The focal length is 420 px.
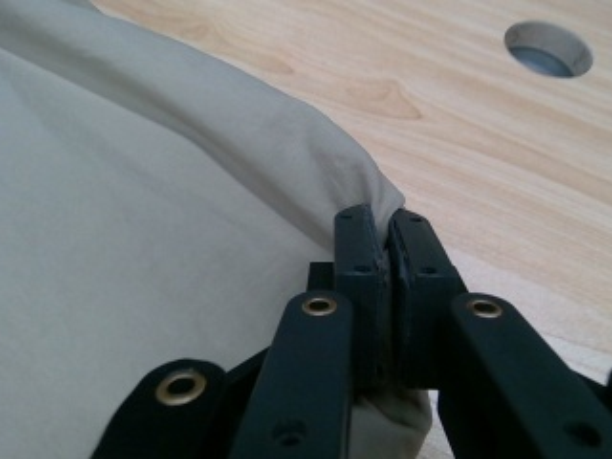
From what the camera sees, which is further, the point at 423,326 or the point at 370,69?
the point at 370,69

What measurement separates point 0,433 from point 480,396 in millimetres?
112

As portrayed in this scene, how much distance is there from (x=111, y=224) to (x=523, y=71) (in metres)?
0.210

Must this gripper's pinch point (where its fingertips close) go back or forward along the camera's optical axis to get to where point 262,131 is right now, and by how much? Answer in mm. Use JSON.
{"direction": "forward", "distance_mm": 39}

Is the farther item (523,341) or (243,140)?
(243,140)

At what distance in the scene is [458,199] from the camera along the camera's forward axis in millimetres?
170

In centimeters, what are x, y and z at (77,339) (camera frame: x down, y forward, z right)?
(3.3, 13.0, -6.8)

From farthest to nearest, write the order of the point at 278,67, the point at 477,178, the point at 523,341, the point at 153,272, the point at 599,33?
1. the point at 599,33
2. the point at 278,67
3. the point at 477,178
4. the point at 153,272
5. the point at 523,341

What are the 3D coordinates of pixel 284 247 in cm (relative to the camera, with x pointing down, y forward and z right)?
(0.6, 14.8, -0.7)

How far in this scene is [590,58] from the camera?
0.218 m

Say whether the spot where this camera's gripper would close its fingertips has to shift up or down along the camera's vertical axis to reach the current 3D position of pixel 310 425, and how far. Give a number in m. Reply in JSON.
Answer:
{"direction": "down", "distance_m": 0.016}

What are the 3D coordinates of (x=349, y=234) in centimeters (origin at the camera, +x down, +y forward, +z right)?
(0.1, 9.4, 1.0)

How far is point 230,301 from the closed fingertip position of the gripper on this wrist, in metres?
0.055

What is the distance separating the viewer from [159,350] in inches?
5.08

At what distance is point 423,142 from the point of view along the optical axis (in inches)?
7.29

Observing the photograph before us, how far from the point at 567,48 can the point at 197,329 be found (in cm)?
24.6

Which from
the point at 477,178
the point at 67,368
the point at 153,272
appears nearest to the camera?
the point at 67,368

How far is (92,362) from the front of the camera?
125 mm

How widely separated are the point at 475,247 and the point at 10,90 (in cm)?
20.4

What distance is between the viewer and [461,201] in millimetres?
169

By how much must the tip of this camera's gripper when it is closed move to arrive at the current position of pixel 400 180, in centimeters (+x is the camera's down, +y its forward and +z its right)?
(-2.7, 6.3, 2.1)

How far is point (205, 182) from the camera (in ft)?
0.536

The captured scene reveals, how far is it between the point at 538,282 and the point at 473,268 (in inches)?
1.00

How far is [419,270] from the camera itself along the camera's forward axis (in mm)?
79

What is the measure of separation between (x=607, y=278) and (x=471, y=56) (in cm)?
13.3

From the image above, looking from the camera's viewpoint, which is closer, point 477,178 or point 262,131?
point 262,131

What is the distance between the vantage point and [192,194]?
163 mm
